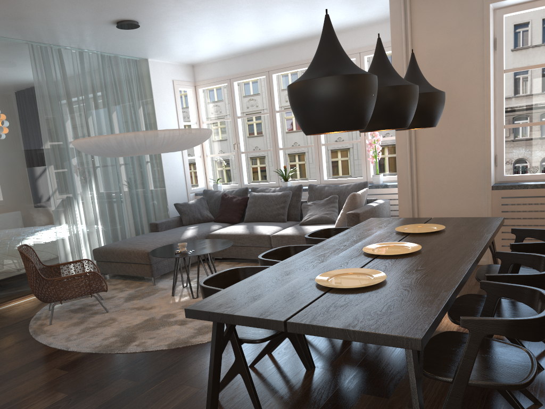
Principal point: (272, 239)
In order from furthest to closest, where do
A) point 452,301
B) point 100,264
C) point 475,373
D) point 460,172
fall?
point 100,264 → point 460,172 → point 452,301 → point 475,373

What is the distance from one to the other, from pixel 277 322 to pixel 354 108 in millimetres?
966

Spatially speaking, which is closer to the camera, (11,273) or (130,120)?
(11,273)

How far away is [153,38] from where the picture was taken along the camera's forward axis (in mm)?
5577

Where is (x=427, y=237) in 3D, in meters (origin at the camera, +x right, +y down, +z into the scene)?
(1.06, -0.02, 3.21)

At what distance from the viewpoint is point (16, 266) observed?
16.7 ft

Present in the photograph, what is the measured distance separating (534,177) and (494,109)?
0.78m

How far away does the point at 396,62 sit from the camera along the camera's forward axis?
16.0 ft

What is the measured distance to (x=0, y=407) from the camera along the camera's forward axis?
112 inches

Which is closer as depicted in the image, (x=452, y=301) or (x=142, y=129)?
(x=452, y=301)

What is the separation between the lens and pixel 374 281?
2.27 m

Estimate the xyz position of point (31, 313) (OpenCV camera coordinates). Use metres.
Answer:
(-2.39, 0.73, 4.67)

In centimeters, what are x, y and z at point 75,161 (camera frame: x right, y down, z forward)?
(-237, -94, 568)

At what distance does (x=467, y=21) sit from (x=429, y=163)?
4.51 ft

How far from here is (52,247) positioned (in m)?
5.45

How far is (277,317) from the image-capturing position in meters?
1.95

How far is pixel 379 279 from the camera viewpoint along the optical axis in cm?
229

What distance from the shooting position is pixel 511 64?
48.5 metres

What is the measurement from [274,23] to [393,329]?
469 cm

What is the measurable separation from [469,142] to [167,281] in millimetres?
3529

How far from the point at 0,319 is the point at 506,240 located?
198 inches

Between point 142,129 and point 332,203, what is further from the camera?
point 142,129

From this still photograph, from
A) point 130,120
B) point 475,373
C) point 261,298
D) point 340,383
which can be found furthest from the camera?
point 130,120
